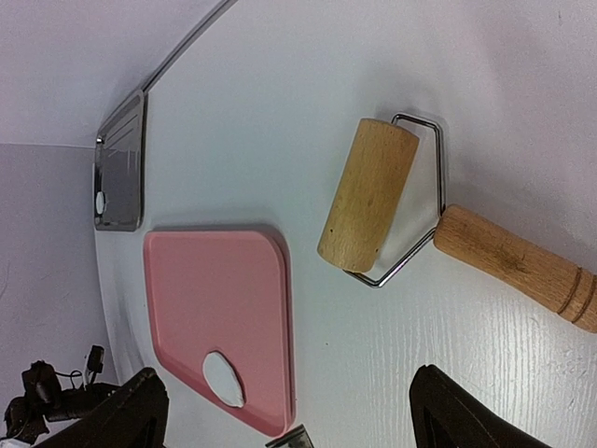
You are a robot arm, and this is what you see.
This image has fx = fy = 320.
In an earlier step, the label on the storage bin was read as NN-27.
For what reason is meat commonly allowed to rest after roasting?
Resting allows the meat to retain more of its juices when it is cut.
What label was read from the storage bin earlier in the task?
NN-27
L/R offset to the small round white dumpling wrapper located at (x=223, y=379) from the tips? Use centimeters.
Left by 8.4 cm
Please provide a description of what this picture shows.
The picture shows a white tabletop with a wooden roller on a metal frame, a pink tray and a grey tray each bearing a white piece, and dark gripper fingers along the lower edge.
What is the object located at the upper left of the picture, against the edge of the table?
It is a grey tray with a small white item on it.
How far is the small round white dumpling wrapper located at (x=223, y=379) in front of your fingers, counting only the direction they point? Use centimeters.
17.0 cm
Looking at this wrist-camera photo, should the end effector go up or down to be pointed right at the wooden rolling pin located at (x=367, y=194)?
Up
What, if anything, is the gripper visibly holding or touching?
Nothing that can be clearly seen.
